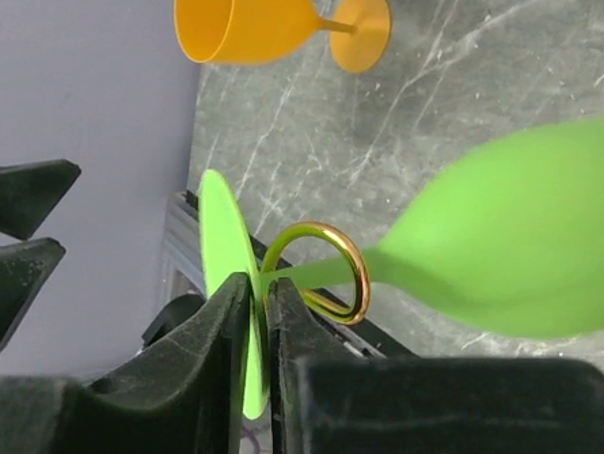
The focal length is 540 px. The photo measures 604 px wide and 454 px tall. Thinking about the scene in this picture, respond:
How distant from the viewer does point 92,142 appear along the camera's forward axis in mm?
686

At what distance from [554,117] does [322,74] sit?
0.771ft

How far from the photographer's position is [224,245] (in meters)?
0.176

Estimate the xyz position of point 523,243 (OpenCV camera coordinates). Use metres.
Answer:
(0.065, 0.005, 0.159)

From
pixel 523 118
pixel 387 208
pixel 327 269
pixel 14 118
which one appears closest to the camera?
pixel 327 269

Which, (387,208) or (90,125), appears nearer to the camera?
(387,208)

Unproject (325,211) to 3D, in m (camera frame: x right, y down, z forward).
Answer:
(0.023, -0.016, 0.545)

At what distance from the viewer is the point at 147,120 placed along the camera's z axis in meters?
0.723

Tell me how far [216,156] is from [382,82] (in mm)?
287

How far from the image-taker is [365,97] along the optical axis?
48.7 cm

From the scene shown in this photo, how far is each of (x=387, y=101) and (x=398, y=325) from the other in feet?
0.656

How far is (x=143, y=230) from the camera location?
31.09 inches

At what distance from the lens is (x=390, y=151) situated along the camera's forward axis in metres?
0.472

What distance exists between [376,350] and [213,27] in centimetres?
32.3

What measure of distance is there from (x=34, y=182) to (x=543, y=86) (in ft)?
1.116

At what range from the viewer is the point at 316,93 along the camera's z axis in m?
0.536

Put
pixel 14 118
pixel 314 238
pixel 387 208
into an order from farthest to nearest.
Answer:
pixel 14 118 → pixel 314 238 → pixel 387 208

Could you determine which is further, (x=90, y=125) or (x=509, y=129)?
(x=90, y=125)

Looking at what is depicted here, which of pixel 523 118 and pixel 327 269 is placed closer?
pixel 327 269

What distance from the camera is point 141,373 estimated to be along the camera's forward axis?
0.257 feet

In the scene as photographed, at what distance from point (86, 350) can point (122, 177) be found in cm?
28.4

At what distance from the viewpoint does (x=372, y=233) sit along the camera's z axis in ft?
1.634

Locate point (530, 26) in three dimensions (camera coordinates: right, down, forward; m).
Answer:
(0.156, -0.138, 0.368)
